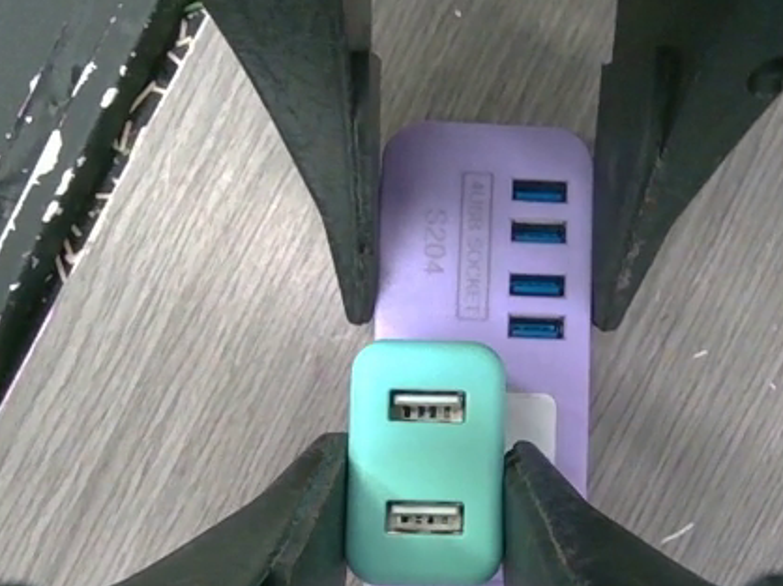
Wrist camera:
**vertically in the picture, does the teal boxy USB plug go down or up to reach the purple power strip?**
up

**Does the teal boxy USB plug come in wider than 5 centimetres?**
No

